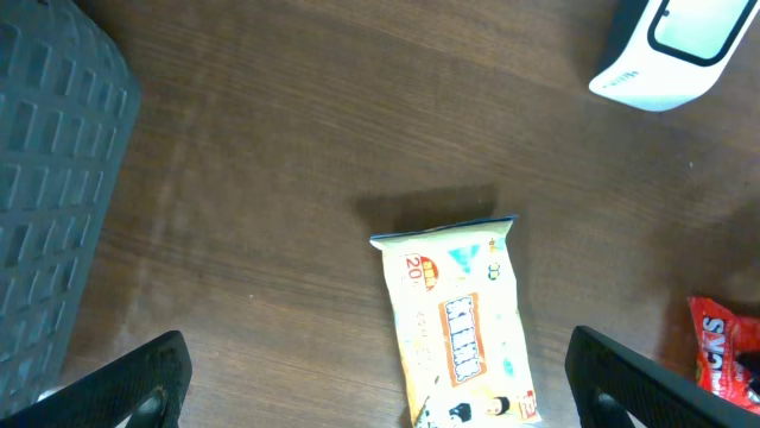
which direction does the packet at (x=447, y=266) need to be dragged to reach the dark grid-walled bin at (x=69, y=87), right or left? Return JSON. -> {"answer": "left"}
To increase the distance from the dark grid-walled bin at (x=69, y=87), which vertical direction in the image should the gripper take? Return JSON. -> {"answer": "down"}
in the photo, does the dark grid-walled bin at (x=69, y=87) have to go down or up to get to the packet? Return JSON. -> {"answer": "down"}
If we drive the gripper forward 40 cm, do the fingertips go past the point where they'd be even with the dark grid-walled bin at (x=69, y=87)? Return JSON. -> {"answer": true}
